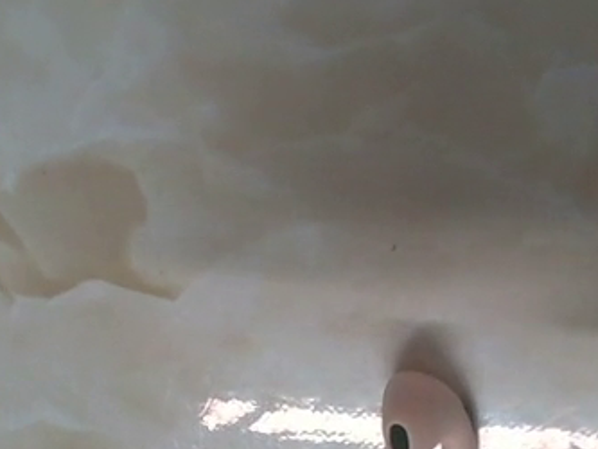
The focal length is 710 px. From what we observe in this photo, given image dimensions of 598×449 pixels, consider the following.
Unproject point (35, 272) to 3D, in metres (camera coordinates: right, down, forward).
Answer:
(-0.050, 0.009, 0.144)

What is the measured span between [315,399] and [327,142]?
0.158 ft

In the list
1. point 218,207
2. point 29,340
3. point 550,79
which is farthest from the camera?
point 29,340

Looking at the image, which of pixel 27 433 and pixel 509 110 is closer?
pixel 509 110

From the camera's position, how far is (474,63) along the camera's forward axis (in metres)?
0.108

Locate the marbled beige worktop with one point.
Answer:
(157,65)

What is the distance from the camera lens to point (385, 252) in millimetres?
120

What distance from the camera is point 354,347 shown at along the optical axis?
0.415 ft

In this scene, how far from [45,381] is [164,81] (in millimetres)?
68

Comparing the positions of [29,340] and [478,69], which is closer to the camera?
[478,69]

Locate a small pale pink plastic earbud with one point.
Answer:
(435,433)

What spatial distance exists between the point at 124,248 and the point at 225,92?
0.117 feet

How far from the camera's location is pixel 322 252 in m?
0.124

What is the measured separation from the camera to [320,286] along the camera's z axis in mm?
126

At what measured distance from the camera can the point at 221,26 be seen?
4.70 inches

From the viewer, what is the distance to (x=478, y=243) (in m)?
0.115

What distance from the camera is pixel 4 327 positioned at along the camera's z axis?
150mm

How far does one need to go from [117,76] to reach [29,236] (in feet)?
0.120

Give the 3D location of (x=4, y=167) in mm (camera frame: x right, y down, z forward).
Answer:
(-53, -10, 139)
